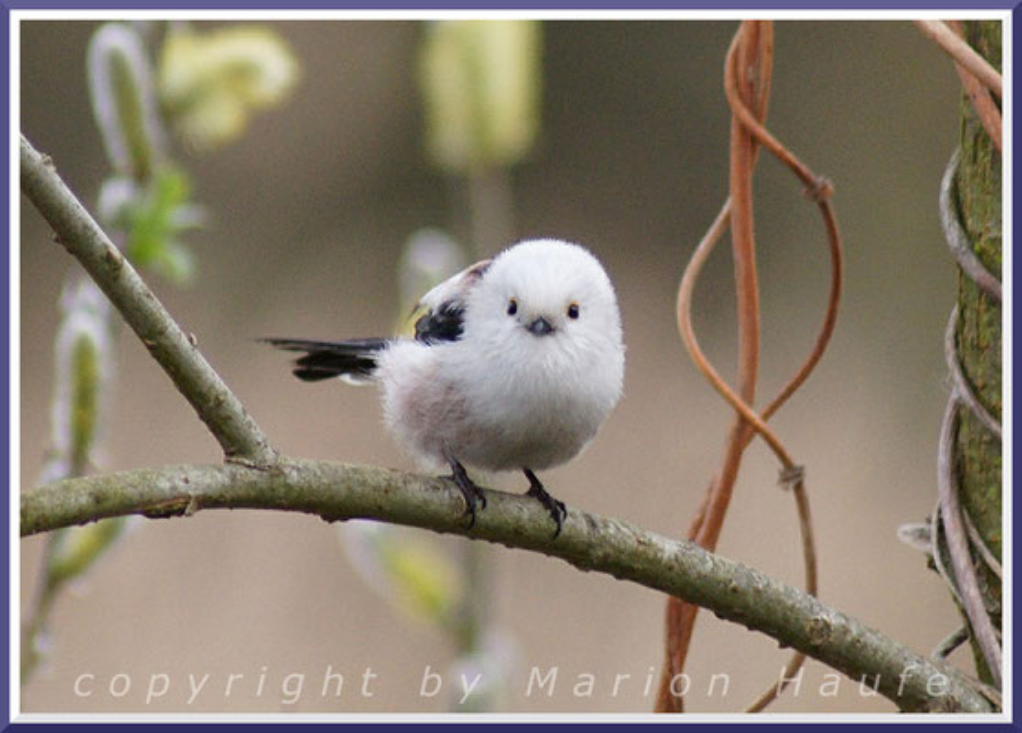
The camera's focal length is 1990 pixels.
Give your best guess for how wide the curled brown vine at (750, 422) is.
3.3 centimeters
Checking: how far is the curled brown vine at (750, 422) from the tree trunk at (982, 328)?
5.5 centimeters
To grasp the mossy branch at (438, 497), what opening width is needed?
1.0 centimeters
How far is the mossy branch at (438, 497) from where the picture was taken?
42.2 centimeters
